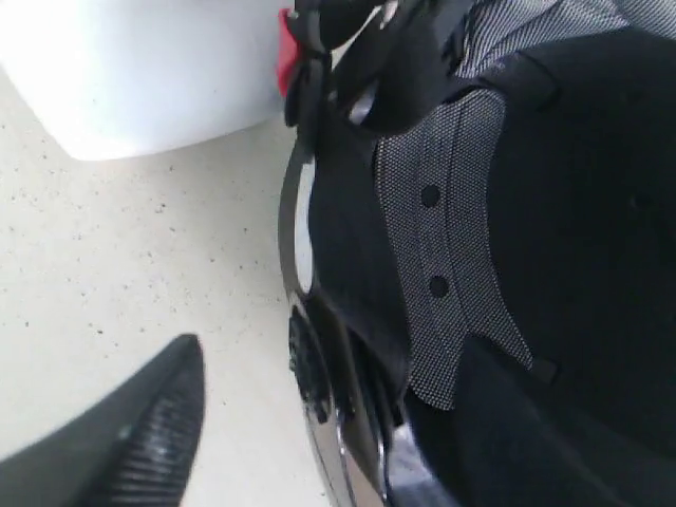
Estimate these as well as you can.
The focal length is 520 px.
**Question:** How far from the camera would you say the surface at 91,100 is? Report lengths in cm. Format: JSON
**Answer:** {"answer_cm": 20.5}

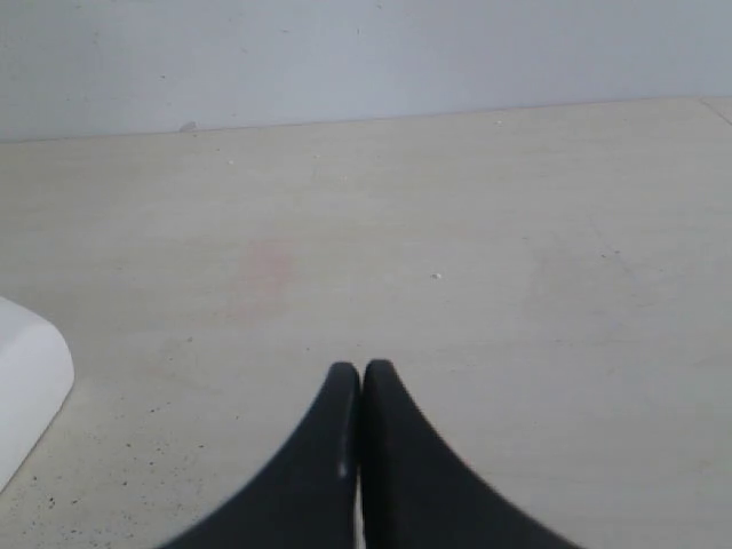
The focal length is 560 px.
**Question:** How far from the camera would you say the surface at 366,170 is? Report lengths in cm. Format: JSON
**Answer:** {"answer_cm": 57.1}

